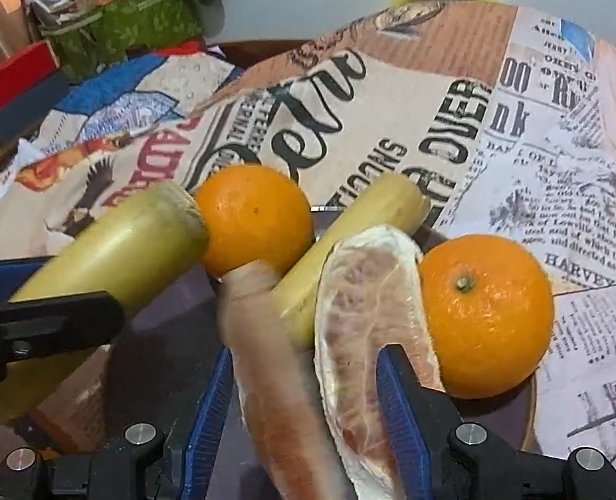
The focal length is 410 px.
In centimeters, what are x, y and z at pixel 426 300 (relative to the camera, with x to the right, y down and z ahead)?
(4.2, 1.8, 14.2)

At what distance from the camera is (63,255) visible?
0.421 feet

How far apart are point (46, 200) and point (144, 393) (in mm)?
252

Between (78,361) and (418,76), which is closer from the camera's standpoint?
(78,361)

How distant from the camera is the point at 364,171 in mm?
294

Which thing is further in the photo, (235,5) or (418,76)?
(235,5)

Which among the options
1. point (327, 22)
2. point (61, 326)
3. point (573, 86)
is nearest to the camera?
point (61, 326)

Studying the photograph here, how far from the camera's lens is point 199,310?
208 mm

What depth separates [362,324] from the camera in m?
0.144

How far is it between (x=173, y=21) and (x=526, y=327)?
5.439ft

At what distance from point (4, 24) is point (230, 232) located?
1769 millimetres

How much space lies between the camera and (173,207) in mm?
140

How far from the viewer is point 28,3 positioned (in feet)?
4.013

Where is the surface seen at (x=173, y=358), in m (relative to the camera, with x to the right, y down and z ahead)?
(-0.065, 0.052, 0.188)

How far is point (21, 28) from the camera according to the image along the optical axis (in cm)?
122.3

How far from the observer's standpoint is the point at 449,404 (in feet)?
0.293

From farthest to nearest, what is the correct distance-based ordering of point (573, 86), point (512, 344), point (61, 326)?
point (573, 86)
point (512, 344)
point (61, 326)

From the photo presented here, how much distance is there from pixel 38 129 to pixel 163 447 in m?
1.041

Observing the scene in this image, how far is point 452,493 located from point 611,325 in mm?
165

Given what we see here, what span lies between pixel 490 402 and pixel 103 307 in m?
0.152

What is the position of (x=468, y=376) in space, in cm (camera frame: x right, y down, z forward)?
(5.7, 4.4, 13.3)

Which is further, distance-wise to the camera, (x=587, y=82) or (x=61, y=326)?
(x=587, y=82)

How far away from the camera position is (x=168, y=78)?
0.855 meters
